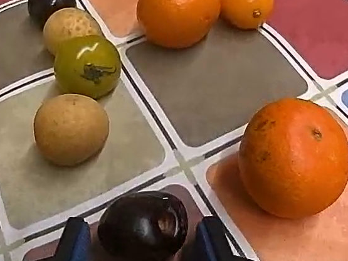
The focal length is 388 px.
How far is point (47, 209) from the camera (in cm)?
14.1
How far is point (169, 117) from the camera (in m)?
0.161
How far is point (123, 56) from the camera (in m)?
0.187
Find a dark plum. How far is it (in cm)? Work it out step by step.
Position in the image: (142, 230)
Edges: (97, 230), (188, 230)
Apparent size = 188 − 97 = 91 px
Physical size ≈ 2.8 cm
Distance = focal length × physical size ÷ apparent size = 388 × 2.8 ÷ 91 = 11.9 cm
